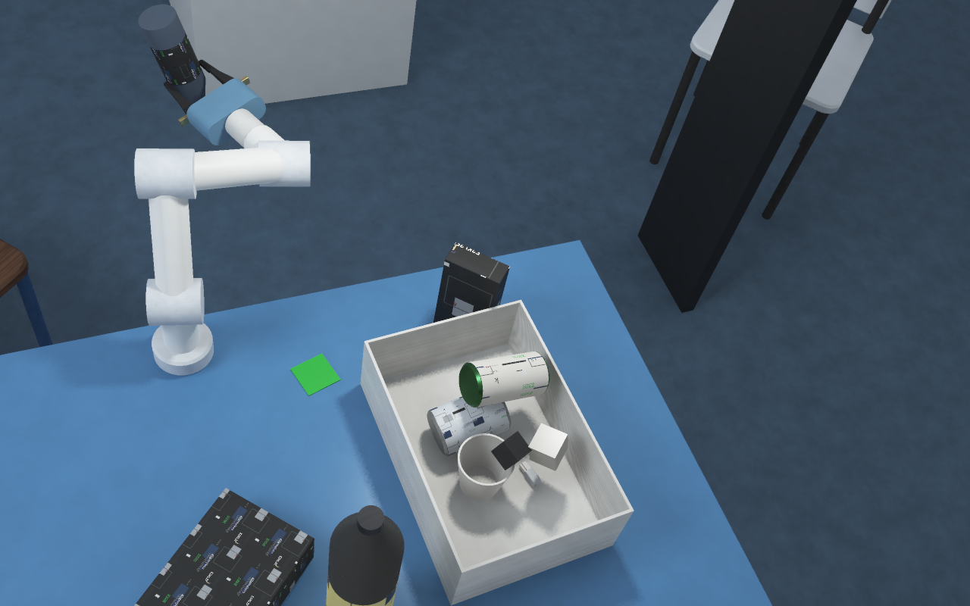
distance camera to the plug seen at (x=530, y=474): 1.52 metres.
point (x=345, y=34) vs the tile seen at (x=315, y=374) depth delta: 1.34 metres.
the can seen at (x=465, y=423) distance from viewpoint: 1.49 metres.
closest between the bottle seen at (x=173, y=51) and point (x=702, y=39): The bottle seen at (x=173, y=51).
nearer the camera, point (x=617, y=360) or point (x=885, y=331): Point (x=617, y=360).
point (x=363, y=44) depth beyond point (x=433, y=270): 1.23 metres.
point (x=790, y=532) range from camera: 2.43 metres.
